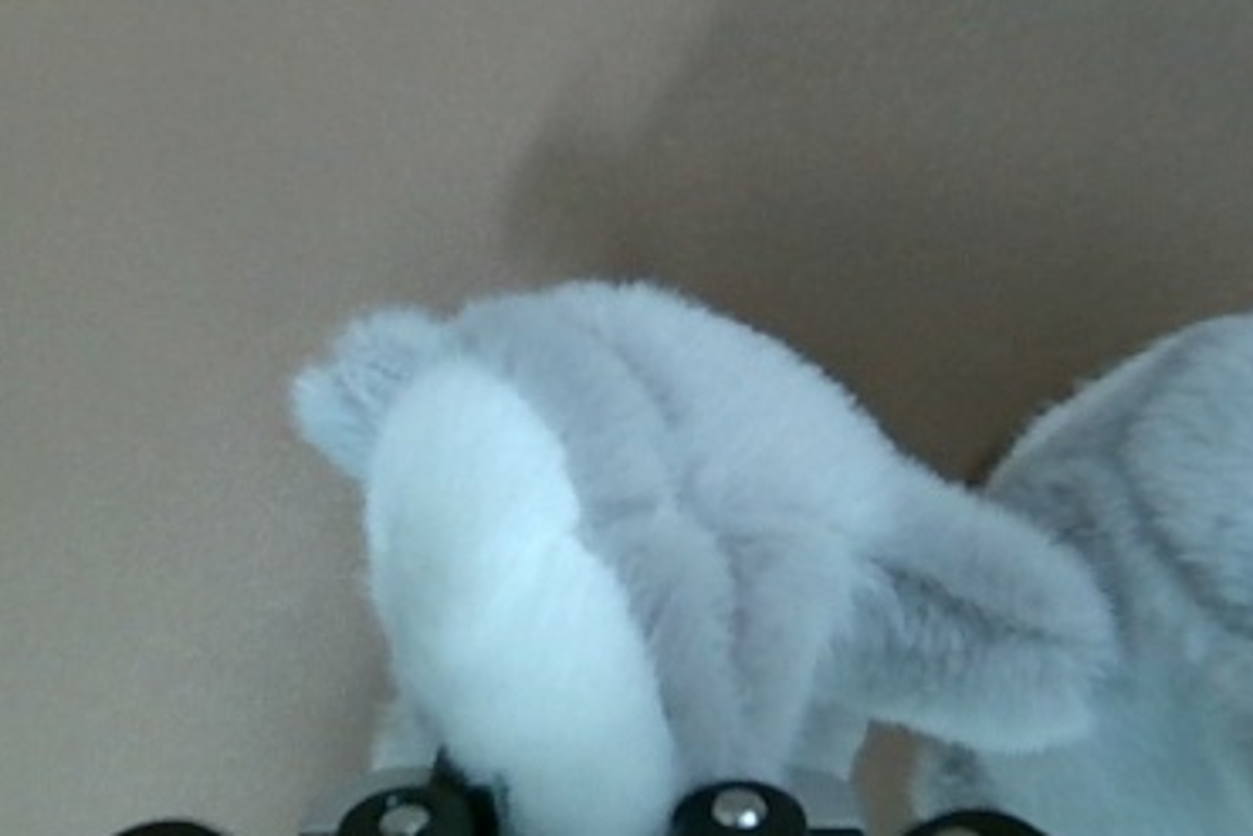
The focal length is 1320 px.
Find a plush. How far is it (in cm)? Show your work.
Location: (662, 566)
Opposite edges: (387, 718), (964, 490)
Apparent span = sqrt((964 - 387)^2 + (718 - 490)^2) = 620 px
Actual span ≈ 6.8 cm
Depth = focal length * actual span / apparent span = 1320 * 6.8 / 620 = 14.5 cm
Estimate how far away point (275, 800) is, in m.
0.241
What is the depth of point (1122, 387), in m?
0.177
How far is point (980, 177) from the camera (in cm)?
20.3
